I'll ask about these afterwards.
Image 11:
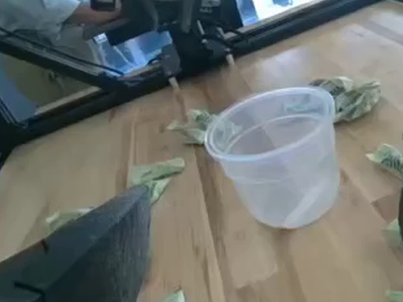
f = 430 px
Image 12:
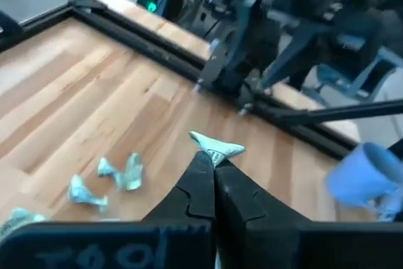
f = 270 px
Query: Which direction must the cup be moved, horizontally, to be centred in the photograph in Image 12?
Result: Left.
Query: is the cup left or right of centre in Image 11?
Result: Right.
